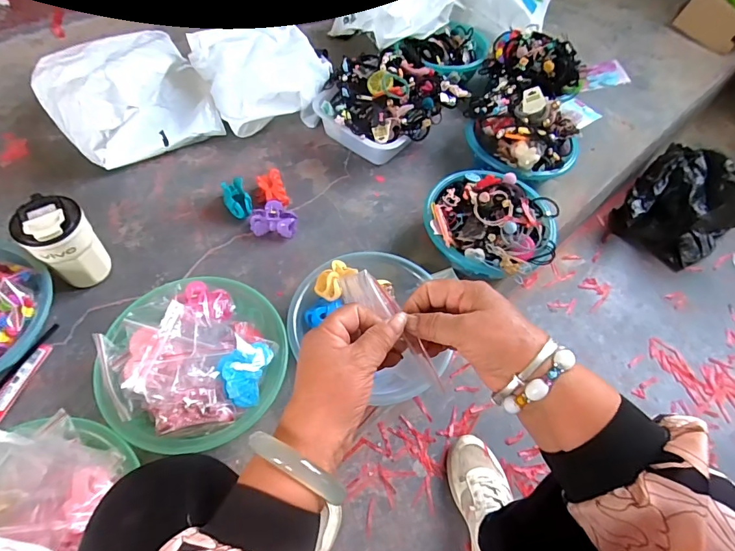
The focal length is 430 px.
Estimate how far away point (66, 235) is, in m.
0.60
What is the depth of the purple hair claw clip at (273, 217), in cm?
75.5
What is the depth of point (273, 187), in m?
0.78
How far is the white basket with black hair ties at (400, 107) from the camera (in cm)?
88.9
